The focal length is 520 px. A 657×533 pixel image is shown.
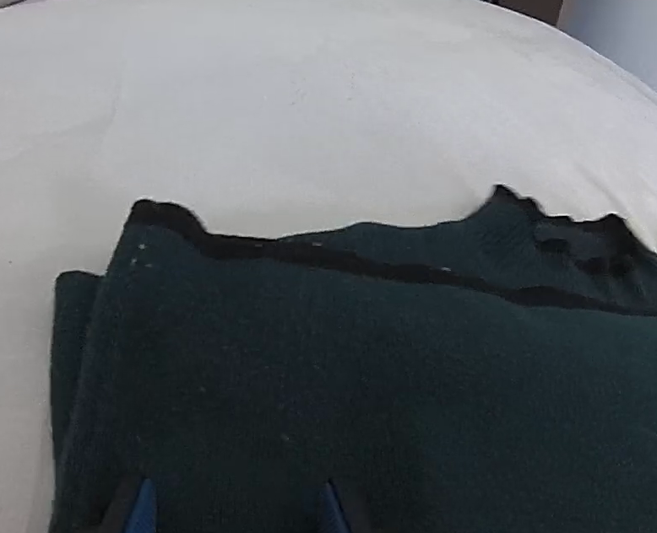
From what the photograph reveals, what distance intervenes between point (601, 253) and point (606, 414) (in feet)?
0.430

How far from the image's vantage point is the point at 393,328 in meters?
0.165

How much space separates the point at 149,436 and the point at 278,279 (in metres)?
0.070

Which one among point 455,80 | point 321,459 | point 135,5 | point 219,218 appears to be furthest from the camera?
point 135,5

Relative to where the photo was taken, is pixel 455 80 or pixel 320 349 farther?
pixel 455 80

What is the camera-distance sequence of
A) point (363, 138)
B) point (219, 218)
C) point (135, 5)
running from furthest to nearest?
point (135, 5) → point (363, 138) → point (219, 218)

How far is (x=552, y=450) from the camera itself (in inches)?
5.49

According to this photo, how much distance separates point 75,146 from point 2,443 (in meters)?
0.194

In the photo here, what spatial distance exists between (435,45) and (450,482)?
57.6cm

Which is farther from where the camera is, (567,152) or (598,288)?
(567,152)

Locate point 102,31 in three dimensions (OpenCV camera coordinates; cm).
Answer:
(-22.0, -25.6, 46.7)

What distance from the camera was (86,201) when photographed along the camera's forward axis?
0.749ft

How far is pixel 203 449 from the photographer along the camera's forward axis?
0.121 metres

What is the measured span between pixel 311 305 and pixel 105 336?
0.211ft

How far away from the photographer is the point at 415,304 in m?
0.178

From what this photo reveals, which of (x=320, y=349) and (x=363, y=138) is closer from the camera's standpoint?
(x=320, y=349)

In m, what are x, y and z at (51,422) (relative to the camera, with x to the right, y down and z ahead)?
(-0.079, 0.043, 0.128)

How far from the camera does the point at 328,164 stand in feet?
0.956

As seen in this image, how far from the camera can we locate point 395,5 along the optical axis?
0.792 m

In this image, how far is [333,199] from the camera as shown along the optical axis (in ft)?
0.864

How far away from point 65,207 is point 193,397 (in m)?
0.142

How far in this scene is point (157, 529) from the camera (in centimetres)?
10.3

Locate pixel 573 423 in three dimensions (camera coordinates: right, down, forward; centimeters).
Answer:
(8.1, 4.6, 14.9)
